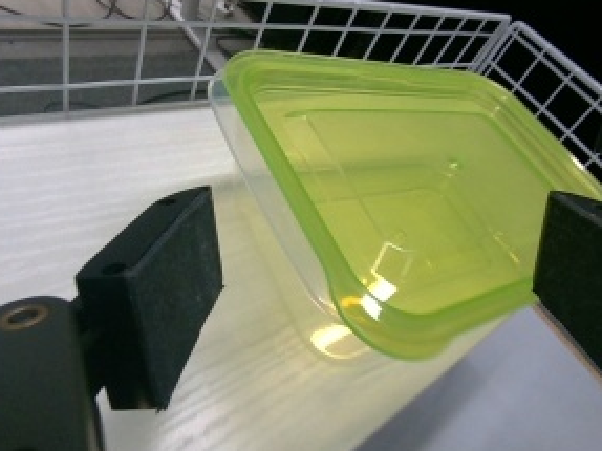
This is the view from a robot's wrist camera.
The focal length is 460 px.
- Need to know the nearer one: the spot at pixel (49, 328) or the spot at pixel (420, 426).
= spot at pixel (49, 328)
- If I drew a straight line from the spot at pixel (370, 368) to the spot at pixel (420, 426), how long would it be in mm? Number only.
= 65
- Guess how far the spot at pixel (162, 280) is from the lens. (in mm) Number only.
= 83
